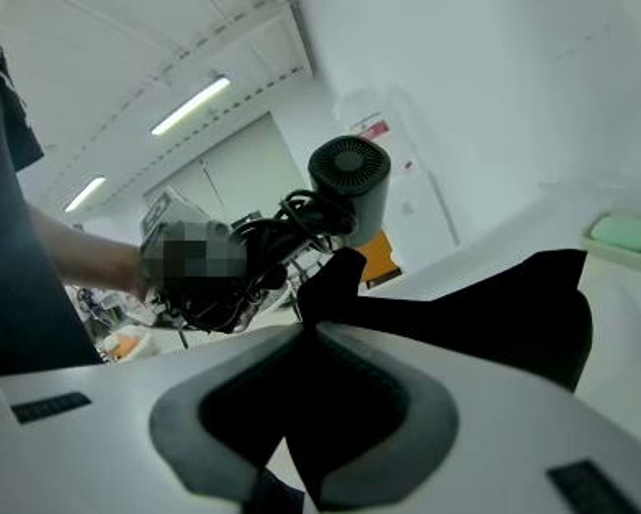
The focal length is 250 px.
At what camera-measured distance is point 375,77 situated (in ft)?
3.472

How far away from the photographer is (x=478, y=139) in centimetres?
56.0

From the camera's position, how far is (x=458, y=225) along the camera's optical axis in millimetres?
1049

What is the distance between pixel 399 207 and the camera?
43.40 inches

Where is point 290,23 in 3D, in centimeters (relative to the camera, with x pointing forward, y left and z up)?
(178.8, 30.6, 234.3)

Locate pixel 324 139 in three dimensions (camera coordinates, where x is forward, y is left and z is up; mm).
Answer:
(3564, -72, 1824)

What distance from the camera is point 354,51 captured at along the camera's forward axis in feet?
3.658

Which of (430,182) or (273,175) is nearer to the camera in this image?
(430,182)

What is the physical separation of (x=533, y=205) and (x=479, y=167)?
324 mm

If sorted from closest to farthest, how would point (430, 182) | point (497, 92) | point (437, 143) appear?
point (497, 92)
point (437, 143)
point (430, 182)

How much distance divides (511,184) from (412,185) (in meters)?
0.563

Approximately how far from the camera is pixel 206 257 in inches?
8.20

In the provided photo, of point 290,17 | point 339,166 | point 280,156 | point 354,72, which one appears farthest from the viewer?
point 280,156

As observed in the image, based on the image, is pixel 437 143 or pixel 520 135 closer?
pixel 520 135

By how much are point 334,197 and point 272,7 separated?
2.701 meters

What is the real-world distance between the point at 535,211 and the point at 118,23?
2.613 m

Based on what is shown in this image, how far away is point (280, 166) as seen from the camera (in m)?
3.935

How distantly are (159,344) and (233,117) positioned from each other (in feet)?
12.018

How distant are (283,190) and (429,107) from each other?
358.5cm

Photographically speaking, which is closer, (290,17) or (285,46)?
(290,17)

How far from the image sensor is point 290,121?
3.546m

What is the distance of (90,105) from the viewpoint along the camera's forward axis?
5.485 feet

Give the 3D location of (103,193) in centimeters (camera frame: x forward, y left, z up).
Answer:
(392.7, 443.3, 105.1)
